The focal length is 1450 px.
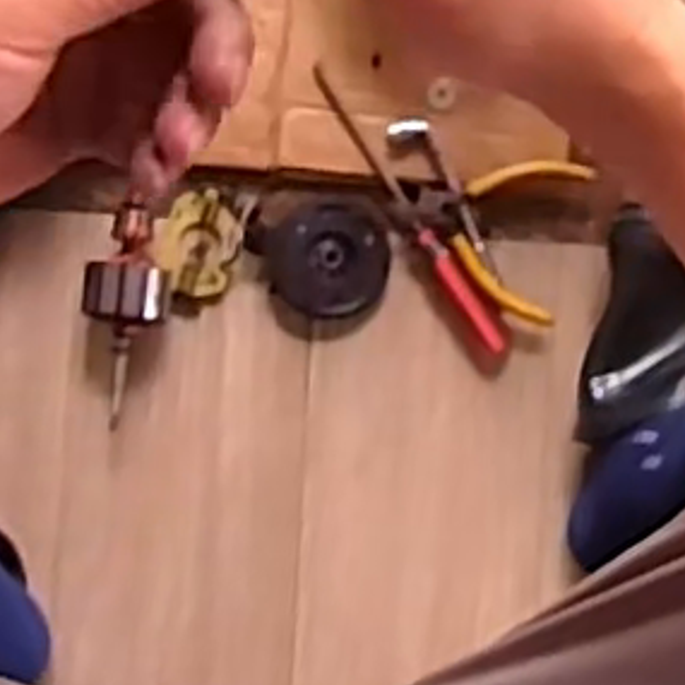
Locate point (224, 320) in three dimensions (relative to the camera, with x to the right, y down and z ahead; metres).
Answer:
(-0.069, -0.012, 0.855)

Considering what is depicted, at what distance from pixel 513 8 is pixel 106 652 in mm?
582

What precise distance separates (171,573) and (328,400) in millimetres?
137

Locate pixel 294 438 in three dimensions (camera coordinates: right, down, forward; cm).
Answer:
(-2.8, 5.7, 85.6)

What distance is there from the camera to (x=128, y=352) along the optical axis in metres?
0.84

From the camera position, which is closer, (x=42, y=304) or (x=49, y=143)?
(x=49, y=143)

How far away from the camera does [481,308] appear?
2.785 feet

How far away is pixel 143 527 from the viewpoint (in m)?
0.85

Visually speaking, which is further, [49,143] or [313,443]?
[313,443]

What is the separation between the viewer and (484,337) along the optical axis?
2.787 feet

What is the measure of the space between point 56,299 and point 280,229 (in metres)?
0.14

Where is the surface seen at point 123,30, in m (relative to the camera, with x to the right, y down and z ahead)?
(-0.058, -0.084, 0.394)

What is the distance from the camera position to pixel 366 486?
856 mm

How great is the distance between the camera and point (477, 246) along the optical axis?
84.6 cm

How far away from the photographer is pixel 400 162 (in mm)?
850

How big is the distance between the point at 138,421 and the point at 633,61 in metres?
0.54

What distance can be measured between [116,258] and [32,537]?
17.1 cm

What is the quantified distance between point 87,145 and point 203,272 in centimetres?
44.6

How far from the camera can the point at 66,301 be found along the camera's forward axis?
0.85 metres

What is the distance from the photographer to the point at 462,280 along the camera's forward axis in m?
0.85

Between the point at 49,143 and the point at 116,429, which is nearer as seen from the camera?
the point at 49,143
